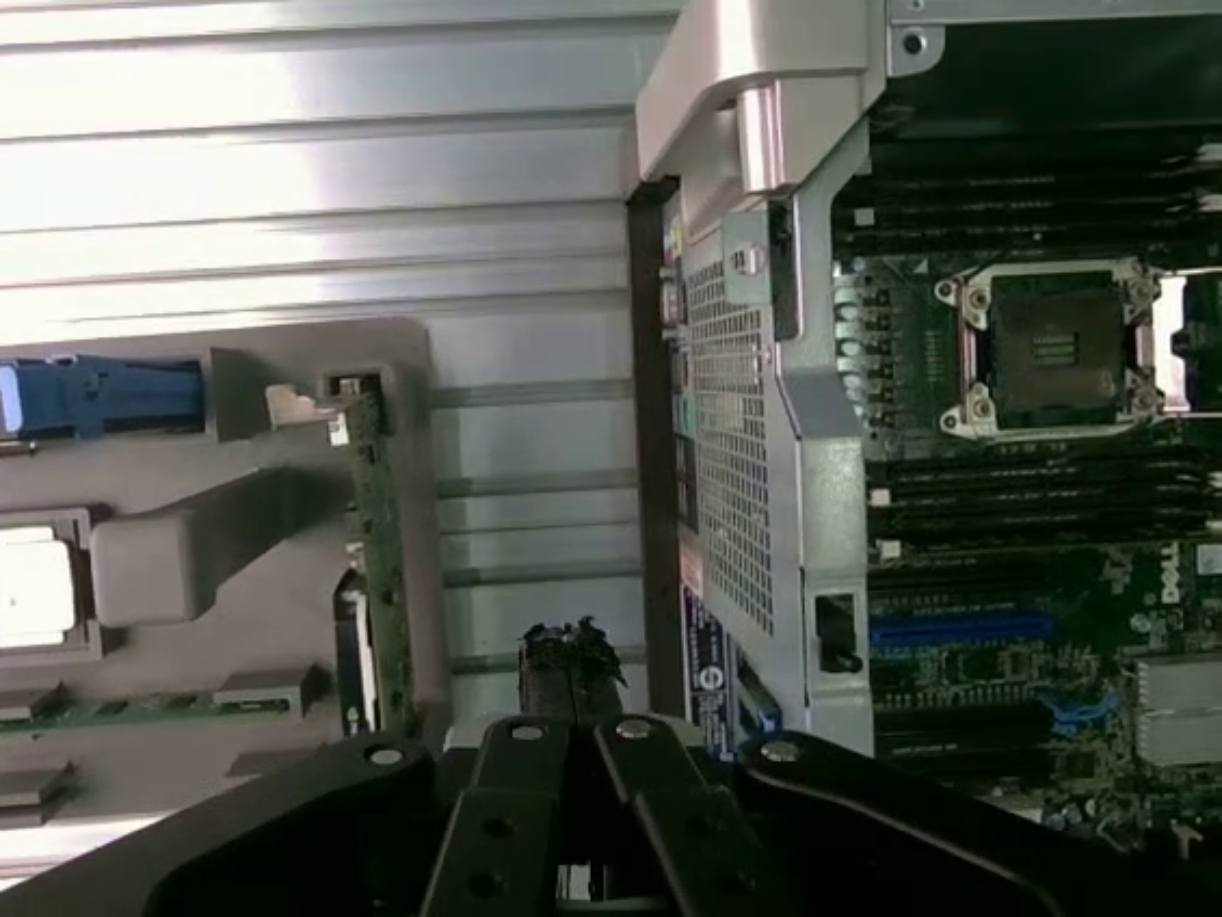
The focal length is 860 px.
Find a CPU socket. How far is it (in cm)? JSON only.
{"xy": [1056, 342], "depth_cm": 36.0}
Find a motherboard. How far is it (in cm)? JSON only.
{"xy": [1028, 290], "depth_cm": 35.9}
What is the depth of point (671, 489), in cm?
36.0
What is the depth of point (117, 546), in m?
0.23
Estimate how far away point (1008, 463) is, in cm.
36.2
